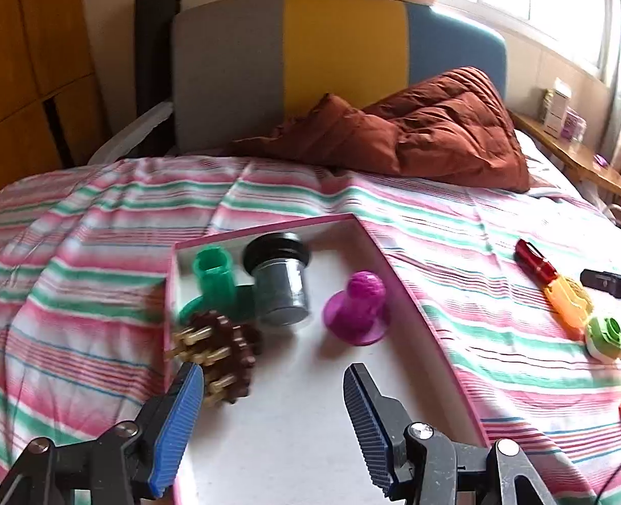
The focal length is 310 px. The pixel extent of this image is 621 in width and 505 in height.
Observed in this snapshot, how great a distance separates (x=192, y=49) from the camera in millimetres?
813

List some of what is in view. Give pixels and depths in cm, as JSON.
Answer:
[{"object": "purple knob", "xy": [358, 310], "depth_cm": 23.5}, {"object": "pink-rimmed white box lid", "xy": [412, 310], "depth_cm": 23.6}, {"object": "brown quilt", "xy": [421, 134], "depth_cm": 45.9}, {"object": "black cap", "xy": [276, 249], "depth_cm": 24.7}, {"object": "green spool", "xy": [216, 281], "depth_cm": 21.7}]

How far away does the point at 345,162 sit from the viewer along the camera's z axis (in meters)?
0.446

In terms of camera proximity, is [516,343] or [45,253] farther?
[45,253]

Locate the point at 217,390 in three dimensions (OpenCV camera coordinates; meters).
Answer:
(-0.053, 0.080, 0.163)

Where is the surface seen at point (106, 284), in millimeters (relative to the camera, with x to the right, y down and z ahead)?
(-218, 30, 282)

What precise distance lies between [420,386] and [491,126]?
542 millimetres

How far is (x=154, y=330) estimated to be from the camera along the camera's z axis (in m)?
0.241

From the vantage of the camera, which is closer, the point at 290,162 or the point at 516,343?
the point at 516,343

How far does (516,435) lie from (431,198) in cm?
33.4

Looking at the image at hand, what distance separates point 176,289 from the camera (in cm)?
25.8

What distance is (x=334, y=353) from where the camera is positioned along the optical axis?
0.232 m

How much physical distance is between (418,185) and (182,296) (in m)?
0.365

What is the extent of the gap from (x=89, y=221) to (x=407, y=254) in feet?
1.361

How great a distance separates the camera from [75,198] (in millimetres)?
405

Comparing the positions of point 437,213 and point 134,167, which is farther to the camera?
point 134,167

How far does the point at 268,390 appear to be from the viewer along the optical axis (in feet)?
0.678

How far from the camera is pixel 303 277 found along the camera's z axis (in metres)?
0.241
